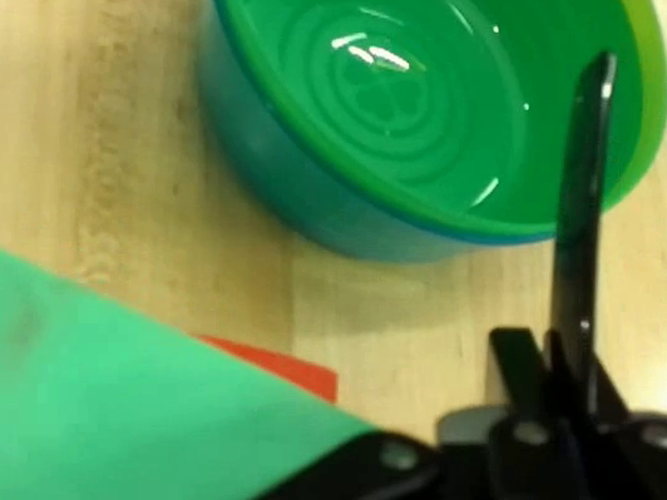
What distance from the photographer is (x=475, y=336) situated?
25.5cm

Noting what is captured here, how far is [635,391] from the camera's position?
0.887ft

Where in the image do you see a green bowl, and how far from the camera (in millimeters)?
(380, 80), 258 millimeters

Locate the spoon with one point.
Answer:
(583, 207)

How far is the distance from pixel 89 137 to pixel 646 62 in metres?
0.144

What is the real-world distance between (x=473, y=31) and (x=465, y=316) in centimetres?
8.4

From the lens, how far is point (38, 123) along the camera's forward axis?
0.750 feet

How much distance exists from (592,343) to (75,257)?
4.98 inches

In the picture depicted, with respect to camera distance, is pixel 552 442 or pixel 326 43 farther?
pixel 326 43

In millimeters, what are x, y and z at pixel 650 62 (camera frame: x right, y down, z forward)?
(83, -49, 239)

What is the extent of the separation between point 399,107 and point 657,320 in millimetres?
108

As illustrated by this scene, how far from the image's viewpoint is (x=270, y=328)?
0.761ft

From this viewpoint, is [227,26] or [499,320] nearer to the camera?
[227,26]

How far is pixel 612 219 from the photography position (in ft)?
0.960

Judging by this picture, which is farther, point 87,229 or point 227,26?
point 87,229

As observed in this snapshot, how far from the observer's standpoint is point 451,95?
0.265 meters

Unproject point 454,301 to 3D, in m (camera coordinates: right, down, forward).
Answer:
(0.034, 0.015, 0.257)

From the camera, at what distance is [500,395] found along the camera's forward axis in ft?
0.479

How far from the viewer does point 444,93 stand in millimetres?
264
